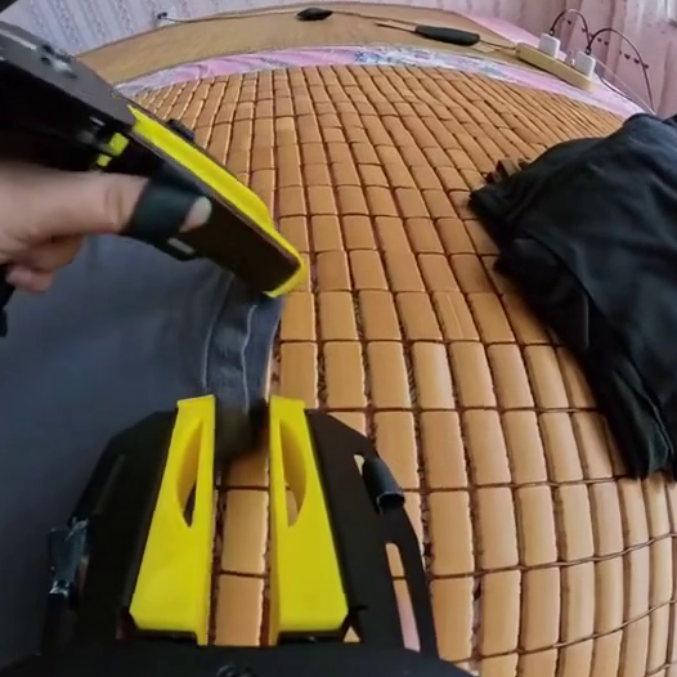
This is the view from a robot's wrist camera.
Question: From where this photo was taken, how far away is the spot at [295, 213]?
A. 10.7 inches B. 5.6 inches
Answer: A.

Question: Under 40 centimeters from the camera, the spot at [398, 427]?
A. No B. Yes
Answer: B.

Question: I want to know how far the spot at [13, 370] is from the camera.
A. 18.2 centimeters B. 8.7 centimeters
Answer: A.

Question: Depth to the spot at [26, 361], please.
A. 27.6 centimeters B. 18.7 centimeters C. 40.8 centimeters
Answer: B.

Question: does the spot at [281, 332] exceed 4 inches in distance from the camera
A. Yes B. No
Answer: A.

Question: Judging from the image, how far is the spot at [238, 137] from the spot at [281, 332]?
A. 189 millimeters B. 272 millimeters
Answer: B.

